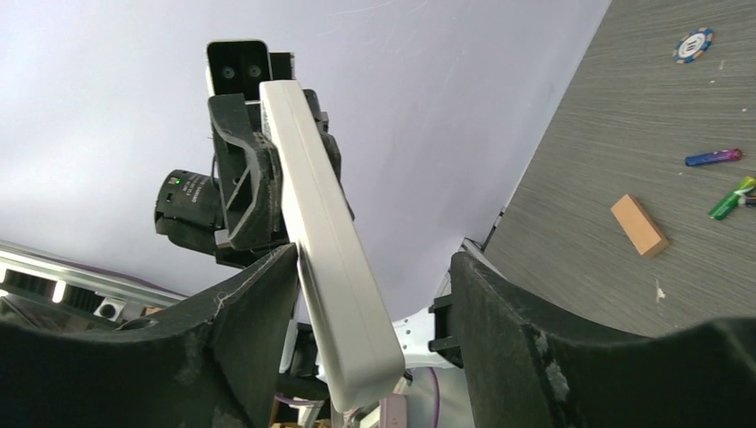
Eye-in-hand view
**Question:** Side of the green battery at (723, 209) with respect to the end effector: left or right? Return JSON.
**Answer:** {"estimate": "right"}

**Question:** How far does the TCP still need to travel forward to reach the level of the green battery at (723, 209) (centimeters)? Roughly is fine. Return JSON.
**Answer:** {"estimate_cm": 14}

